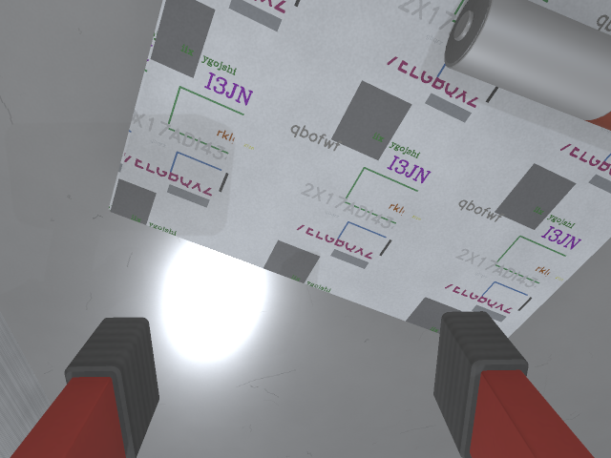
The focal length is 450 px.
The estimated distance from the surface at [606, 360] to the battery at [576, 71] is 177 millimetres.
Measured from the camera, the closer of the surface at [558, 95] and the surface at [470, 307] is the surface at [558, 95].
Looking through the camera, the battery at [576, 71] is about 114 millimetres away.
The scene depth at the surface at [516, 270] is 174 millimetres.
Judging by eye, the surface at [429, 1] is 124 millimetres from the camera.
